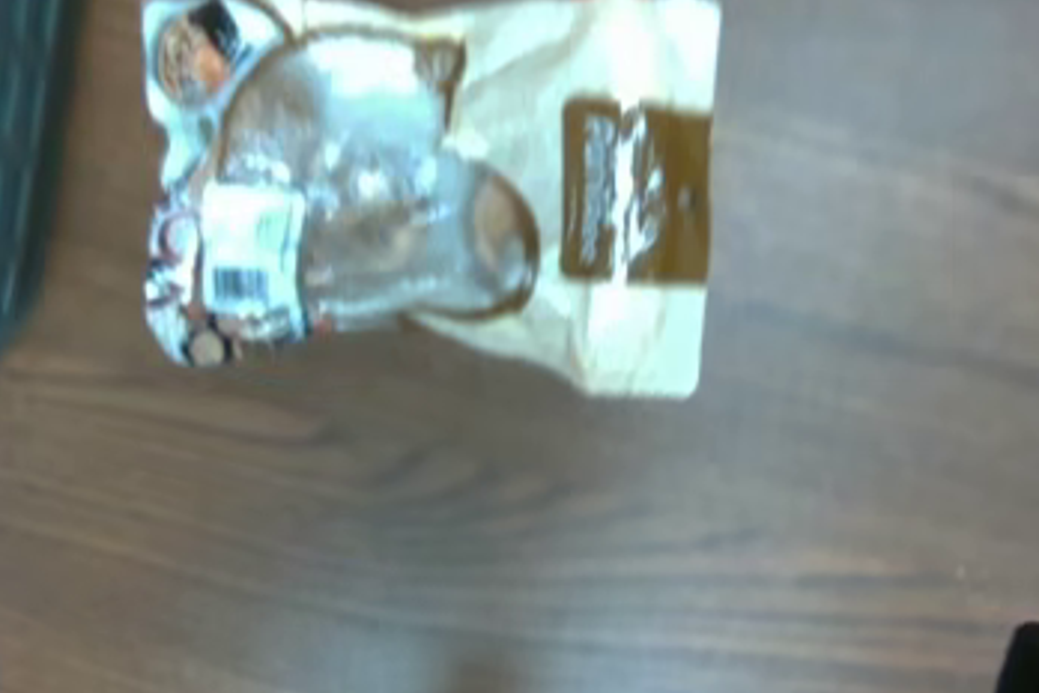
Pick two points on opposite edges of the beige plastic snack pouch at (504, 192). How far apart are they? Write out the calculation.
Real size ≈ 21.5 cm
Edge pixels: (165, 192), (709, 192)
Apparent size = 709 - 165 = 544 px
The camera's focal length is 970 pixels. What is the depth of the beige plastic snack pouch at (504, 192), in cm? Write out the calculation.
Distance = focal length × real size / apparent size = 970 × 21.5 / 544 = 38.3 cm
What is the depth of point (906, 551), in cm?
39.7
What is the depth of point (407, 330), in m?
0.407
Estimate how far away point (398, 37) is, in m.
0.382
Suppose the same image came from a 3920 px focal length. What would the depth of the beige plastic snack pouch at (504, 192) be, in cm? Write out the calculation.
Distance = focal length × real size / apparent size = 3920 × 21.5 / 544 = 154.9 cm
